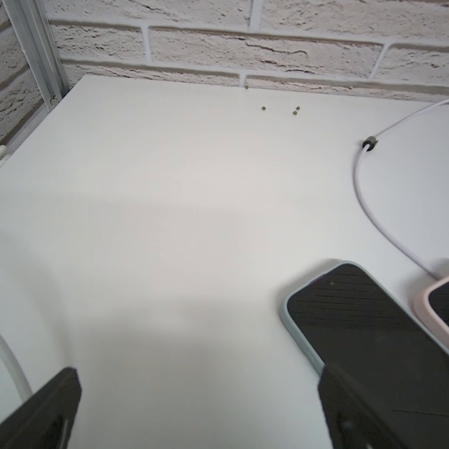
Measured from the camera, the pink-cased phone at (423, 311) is 0.174 meters away.
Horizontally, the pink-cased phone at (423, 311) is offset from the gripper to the right.
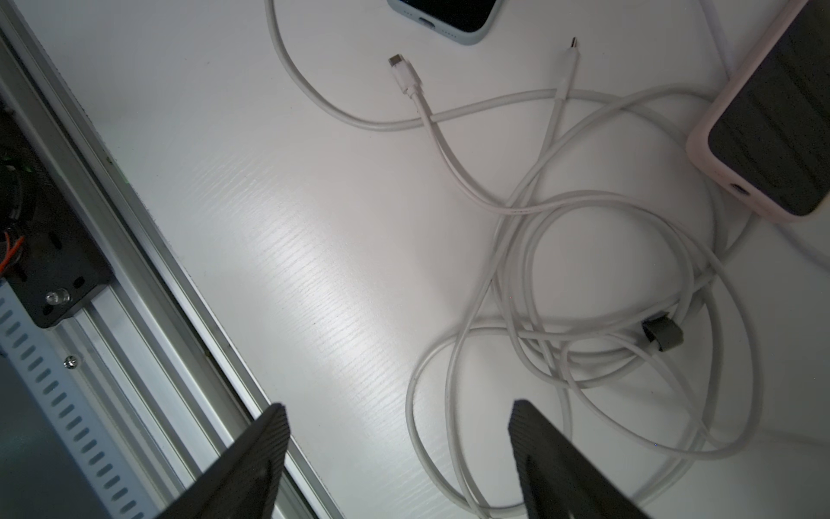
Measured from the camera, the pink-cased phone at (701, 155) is 0.174 meters away.
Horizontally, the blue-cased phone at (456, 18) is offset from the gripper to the right.
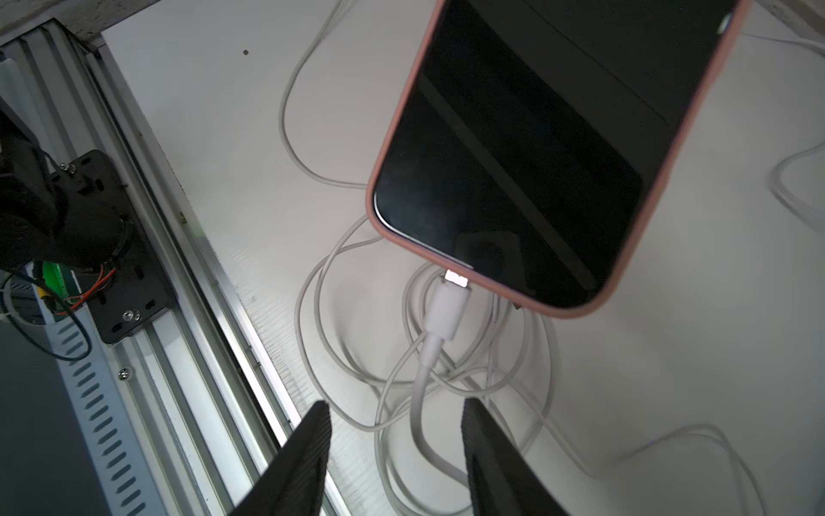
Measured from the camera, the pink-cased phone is 0.105 meters away.
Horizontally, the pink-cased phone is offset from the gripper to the right.
